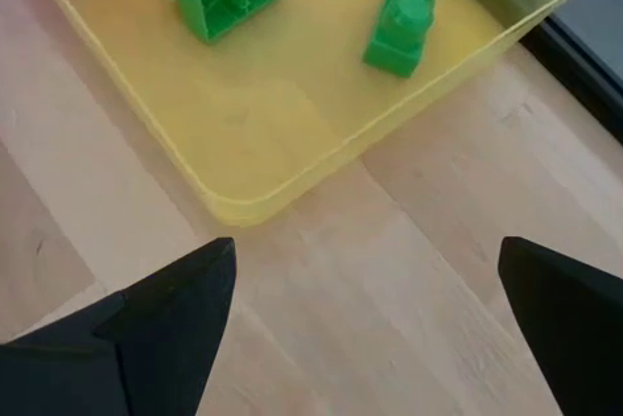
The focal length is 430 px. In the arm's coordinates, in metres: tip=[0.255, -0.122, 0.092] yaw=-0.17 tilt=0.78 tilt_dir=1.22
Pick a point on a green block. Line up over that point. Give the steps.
Green block: at (405, 20)
Going straight down, the gripper lands at: (310, 304)
Gap right in the image ~ 0.044 m
Gap up in the image ~ 0.144 m
Image right, in the arm's axes = (cos(yaw), sin(yaw)) = (cos(-0.17), sin(-0.17)) = (0.986, -0.169)
Image up, in the arm's axes = (-sin(yaw), cos(yaw)) = (0.169, 0.986)
Move = gap right * image right + gap up * image up = 0.044 * (0.986, -0.169) + 0.144 * (0.169, 0.986) = (0.068, 0.135) m
New position = tip + move = (0.255, -0.122) + (0.068, 0.135) = (0.323, 0.013) m
Distance to move = sqrt(0.068**2 + 0.135**2) = 0.151 m
Lined up before the move (within 0.02 m)? 0.151 >= 0.02, so no
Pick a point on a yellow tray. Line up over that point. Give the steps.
Yellow tray: at (264, 106)
Going straight down, the gripper lands at: (310, 304)
Gap right in the image ~ -0.027 m
Gap up in the image ~ 0.105 m
Image right, in the arm's axes = (cos(yaw), sin(yaw)) = (cos(-0.17), sin(-0.17)) = (0.986, -0.169)
Image up, in the arm's axes = (-sin(yaw), cos(yaw)) = (0.169, 0.986)
Move = gap right * image right + gap up * image up = -0.027 * (0.986, -0.169) + 0.105 * (0.169, 0.986) = (-0.009, 0.108) m
New position = tip + move = (0.255, -0.122) + (-0.009, 0.108) = (0.246, -0.014) m
Distance to move = sqrt((-0.009)**2 + 0.108**2) = 0.108 m
Lined up before the move (within 0.02 m)? 0.108 >= 0.02, so no
